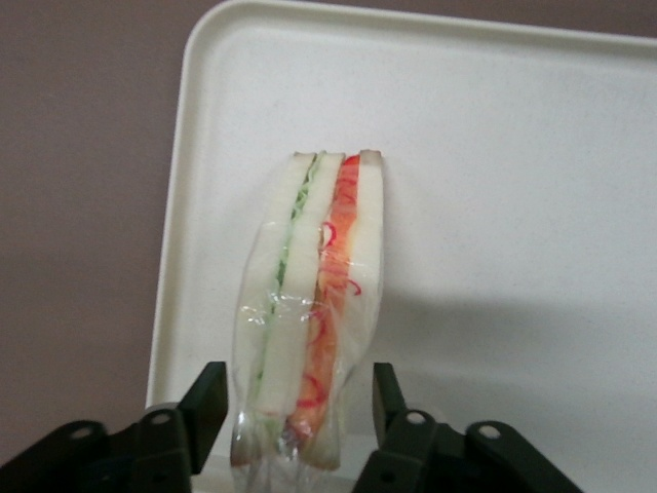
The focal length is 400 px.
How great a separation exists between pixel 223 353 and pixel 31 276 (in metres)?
0.12

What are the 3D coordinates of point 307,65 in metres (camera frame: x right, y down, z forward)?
(-0.013, -0.099, 0.210)

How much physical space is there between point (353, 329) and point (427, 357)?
3.48 inches

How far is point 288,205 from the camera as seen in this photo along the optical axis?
182 millimetres

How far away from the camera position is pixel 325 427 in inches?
4.75

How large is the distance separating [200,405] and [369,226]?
0.316 ft

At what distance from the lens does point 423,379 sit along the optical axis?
0.22m

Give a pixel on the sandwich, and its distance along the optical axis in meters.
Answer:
(307,309), 0.143 meters

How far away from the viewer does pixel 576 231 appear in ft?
0.68

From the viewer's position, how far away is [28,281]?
234 millimetres

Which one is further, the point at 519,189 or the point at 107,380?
the point at 107,380

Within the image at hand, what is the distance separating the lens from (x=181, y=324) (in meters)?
0.23

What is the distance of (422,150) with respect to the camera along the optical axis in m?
0.21

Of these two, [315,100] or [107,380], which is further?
[107,380]

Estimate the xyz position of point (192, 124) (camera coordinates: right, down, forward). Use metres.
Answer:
(-0.075, -0.069, 0.214)

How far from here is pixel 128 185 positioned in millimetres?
225

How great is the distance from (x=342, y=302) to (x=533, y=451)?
7.4 cm

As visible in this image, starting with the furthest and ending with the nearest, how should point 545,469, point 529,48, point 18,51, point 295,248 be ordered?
point 18,51, point 529,48, point 295,248, point 545,469
